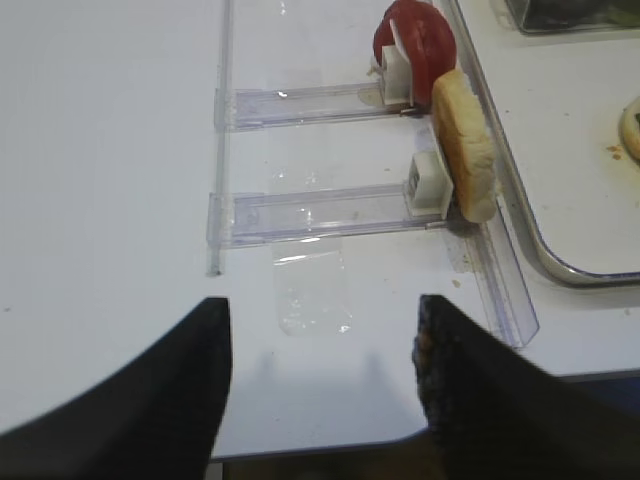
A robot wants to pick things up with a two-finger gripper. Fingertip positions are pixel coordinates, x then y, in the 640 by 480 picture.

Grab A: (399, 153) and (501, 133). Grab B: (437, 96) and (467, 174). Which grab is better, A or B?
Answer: A

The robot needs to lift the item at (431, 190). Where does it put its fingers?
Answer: [[406, 163], [499, 131]]

